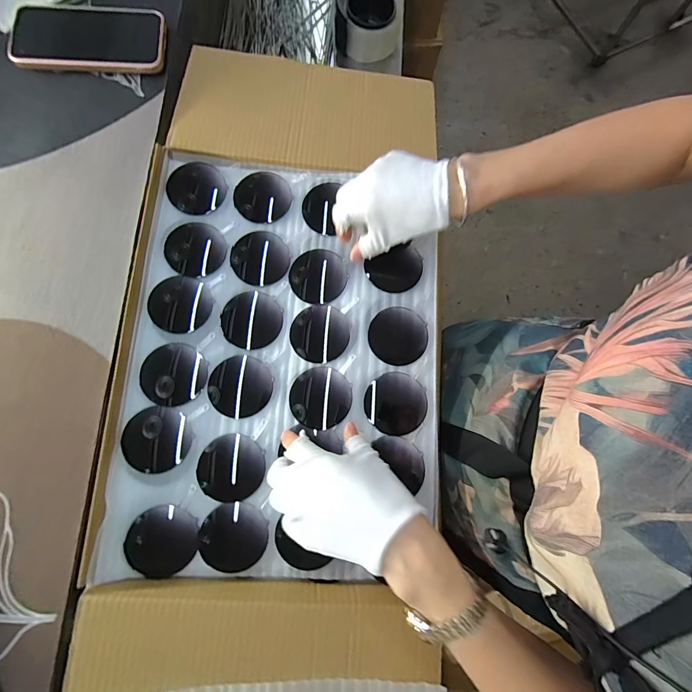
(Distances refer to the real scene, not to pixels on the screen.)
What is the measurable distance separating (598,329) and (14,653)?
0.565 metres

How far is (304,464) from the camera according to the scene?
1.012 feet

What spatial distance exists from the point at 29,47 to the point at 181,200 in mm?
207

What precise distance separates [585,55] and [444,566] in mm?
2032

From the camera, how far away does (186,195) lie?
517 mm

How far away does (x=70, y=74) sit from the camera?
16.75 inches

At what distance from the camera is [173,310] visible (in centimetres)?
49.8

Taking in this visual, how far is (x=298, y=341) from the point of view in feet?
1.675

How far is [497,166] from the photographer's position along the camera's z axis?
1.061ft

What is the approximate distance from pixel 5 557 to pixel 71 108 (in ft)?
1.542

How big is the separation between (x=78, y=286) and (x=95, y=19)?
12.81 inches

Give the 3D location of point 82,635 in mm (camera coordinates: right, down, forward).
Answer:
(-221, 243, 309)

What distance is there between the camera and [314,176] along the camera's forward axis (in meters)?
0.433

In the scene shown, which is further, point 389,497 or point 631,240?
point 631,240

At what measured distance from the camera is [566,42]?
62.05 inches

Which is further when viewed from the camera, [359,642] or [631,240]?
[631,240]

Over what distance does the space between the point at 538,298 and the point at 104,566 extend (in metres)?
1.417

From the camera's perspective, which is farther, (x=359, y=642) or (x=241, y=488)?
(x=241, y=488)

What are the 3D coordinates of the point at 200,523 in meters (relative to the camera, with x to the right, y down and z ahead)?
(-0.142, 0.173, 0.358)

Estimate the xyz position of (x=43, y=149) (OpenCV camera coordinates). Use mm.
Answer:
(-336, -218, 407)

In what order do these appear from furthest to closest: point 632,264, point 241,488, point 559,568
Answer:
point 632,264
point 241,488
point 559,568

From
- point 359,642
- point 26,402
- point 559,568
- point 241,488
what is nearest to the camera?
point 559,568

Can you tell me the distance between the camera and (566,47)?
1565 mm
